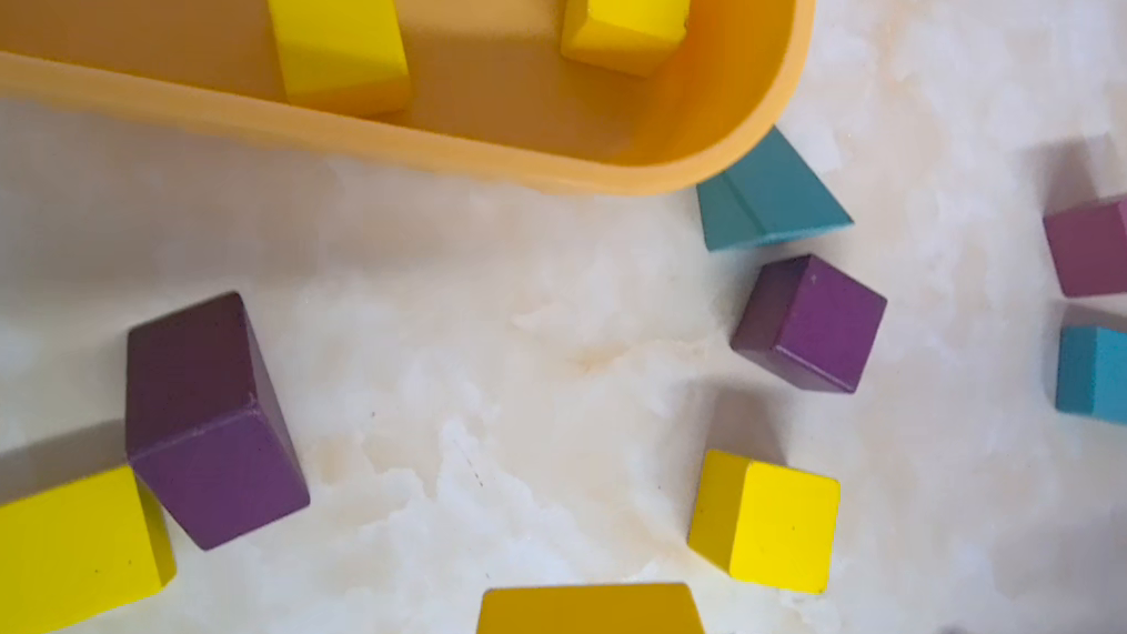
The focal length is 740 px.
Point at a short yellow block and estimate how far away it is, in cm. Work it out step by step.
Position in the image: (765, 507)
Opposite edges: (696, 508), (834, 537)
Apparent span = sqrt((834 - 696)^2 + (537 - 508)^2) = 141 px
Actual span ≈ 3.9 cm
Depth = focal length * actual span / apparent span = 740 * 3.9 / 141 = 20.5 cm
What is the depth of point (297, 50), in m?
0.18
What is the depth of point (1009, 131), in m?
0.28
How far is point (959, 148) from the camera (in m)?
0.27
